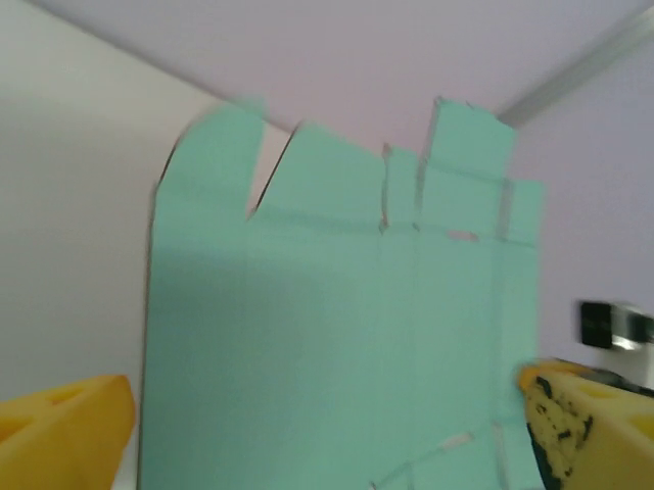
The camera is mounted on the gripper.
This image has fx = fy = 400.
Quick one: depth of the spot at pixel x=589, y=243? 681 mm
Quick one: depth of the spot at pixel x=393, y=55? 589 mm
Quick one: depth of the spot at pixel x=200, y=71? 535 mm
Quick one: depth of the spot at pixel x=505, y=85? 708 mm
